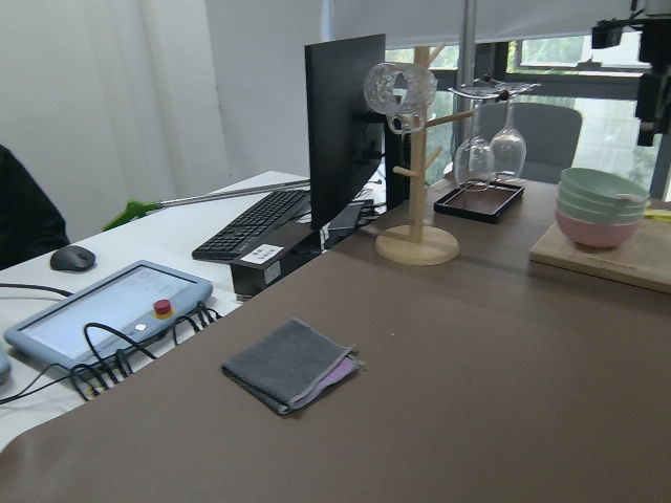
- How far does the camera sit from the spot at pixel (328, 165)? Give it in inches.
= 30.5
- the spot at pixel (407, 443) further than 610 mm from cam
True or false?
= False.
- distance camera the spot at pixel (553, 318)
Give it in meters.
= 0.629
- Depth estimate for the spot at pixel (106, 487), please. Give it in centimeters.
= 48.3
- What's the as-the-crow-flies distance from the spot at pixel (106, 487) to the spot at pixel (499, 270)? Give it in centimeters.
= 57.3
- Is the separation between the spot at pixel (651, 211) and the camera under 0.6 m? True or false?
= False.
